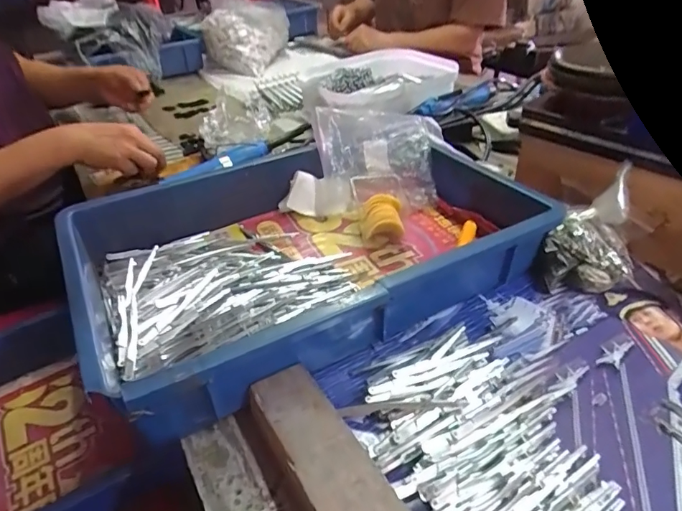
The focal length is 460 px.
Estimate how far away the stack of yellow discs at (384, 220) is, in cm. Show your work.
Endpoints: (377, 193), (377, 241)
Physical size ≈ 5.4 cm
Apparent size = 241 - 193 = 48 px
Distance = focal length · physical size / apparent size = 460 · 5.4 / 48 = 51.8 cm
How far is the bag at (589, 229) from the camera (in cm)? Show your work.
Endpoints: (623, 162), (623, 281)
Physical size ≈ 11.7 cm
Apparent size = 281 - 162 = 119 px
Distance = focal length · physical size / apparent size = 460 · 11.7 / 119 = 45.2 cm
